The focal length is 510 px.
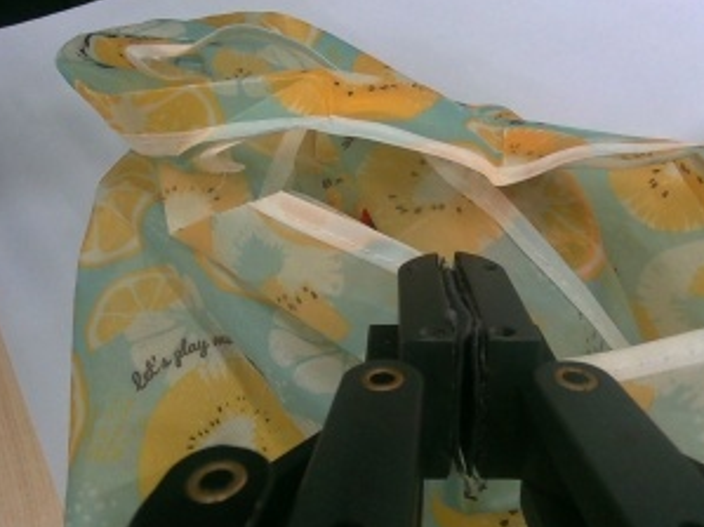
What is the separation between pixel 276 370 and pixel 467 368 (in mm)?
64

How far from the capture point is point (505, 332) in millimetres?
78

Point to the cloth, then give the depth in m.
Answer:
(224, 304), 0.146 m

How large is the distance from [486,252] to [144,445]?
9.4 cm

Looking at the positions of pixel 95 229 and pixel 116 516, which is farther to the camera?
pixel 95 229

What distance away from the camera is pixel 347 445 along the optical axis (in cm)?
5.8

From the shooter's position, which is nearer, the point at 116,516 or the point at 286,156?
the point at 116,516

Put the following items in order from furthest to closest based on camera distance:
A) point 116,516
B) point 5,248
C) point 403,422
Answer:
1. point 5,248
2. point 116,516
3. point 403,422

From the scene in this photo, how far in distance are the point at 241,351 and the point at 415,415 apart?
91mm

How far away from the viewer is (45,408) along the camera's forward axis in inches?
8.42

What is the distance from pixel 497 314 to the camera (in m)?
0.082

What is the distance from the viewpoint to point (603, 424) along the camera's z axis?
0.192ft

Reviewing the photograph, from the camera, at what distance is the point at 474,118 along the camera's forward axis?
0.409 feet

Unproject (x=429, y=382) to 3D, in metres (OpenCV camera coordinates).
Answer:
(0.012, 0.018, 0.077)

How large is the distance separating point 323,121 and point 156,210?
0.259ft

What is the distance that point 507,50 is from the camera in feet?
1.009

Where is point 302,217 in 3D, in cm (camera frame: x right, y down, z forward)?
(-1.2, -1.1, 12.9)

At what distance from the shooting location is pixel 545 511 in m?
0.067
